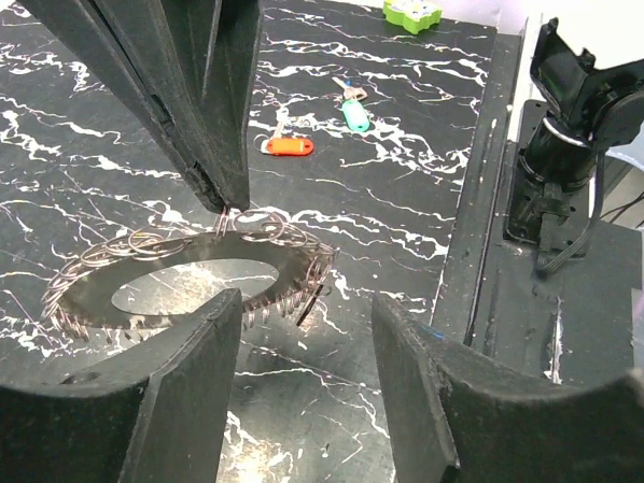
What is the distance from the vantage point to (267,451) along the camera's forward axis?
0.941ft

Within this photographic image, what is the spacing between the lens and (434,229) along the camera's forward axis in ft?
1.282

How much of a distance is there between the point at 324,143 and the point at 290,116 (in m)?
0.058

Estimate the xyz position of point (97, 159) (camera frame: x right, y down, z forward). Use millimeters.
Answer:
(-241, -88, 445)

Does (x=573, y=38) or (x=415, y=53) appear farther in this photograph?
(x=415, y=53)

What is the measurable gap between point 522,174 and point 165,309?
0.359 m

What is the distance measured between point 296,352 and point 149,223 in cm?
19.1

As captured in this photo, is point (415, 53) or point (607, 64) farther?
point (415, 53)

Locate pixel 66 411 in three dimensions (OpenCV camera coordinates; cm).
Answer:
(-2.9, 1.9, 4.7)

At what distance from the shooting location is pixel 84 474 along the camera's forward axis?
0.177 feet

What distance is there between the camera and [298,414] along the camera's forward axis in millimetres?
301

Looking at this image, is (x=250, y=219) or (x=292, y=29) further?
(x=292, y=29)

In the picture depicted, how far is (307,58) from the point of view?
54.0 centimetres

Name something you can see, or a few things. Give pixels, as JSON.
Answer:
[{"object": "keyring", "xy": [180, 280]}]

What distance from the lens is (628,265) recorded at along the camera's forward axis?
36.9cm

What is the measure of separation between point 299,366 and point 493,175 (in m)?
0.279

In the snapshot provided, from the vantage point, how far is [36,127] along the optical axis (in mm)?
475

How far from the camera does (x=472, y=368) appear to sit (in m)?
0.080
